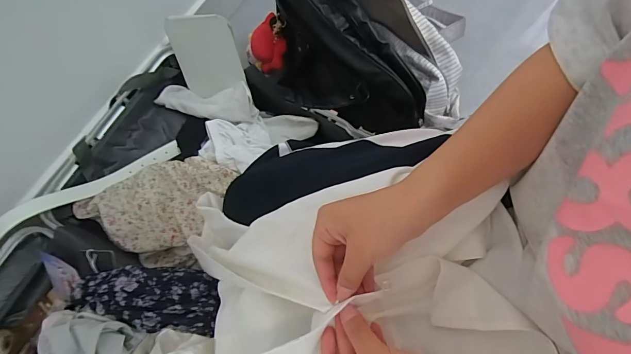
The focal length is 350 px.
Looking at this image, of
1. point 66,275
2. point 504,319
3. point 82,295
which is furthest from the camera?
point 66,275

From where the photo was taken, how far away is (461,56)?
2.585ft

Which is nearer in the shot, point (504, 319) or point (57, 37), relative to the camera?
point (504, 319)

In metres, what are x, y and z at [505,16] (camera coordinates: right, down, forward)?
(0.435, -0.367, 0.797)

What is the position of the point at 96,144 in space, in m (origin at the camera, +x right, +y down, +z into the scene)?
(-0.390, -0.058, 0.621)

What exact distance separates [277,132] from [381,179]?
0.356 meters

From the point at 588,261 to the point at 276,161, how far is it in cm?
33.5

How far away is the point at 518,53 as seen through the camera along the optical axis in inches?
31.85

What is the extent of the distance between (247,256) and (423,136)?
25.0 centimetres

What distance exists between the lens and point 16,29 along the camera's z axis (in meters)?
0.636

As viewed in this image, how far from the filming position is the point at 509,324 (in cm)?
29.2

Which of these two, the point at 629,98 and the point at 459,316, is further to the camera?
the point at 459,316

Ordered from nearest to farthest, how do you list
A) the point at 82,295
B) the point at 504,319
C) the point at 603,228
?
the point at 603,228
the point at 504,319
the point at 82,295

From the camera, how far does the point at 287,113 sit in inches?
25.50

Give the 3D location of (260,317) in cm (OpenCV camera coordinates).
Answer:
(-6.0, 15.2, 37.8)

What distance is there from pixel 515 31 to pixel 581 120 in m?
0.674

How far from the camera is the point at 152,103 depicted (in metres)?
0.695

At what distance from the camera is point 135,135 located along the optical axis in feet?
2.253

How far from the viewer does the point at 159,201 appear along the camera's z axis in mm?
612

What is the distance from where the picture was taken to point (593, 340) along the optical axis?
0.670 ft

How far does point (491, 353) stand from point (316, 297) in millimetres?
156

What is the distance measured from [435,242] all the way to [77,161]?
0.608m

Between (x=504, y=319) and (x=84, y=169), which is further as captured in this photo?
(x=84, y=169)
